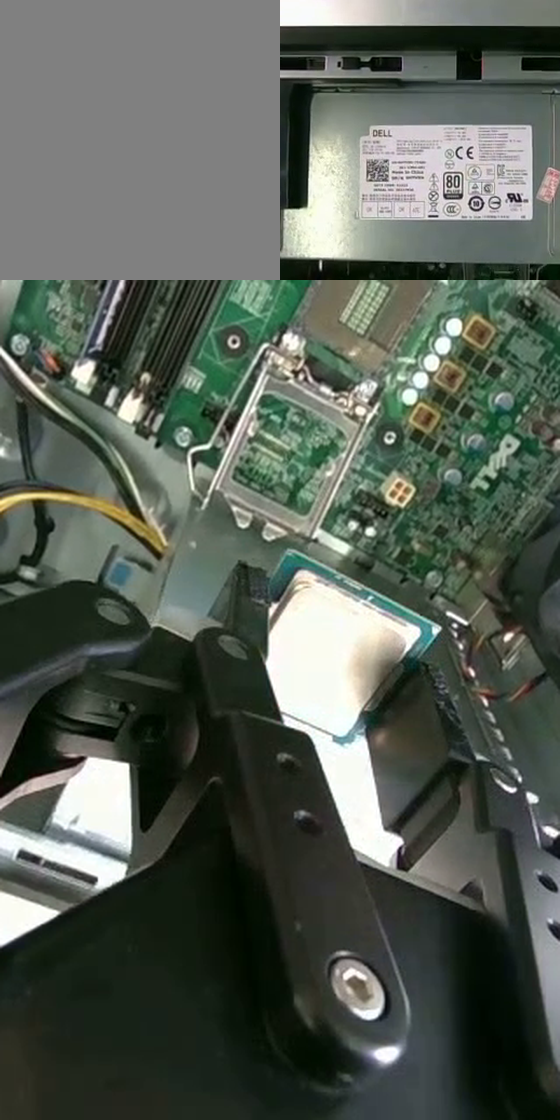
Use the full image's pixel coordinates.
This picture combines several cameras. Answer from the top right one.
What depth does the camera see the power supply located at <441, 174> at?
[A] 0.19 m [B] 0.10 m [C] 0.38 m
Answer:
[A]
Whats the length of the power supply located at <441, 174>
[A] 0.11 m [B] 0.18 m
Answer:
[A]
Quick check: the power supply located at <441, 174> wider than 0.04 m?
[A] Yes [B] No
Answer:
[A]
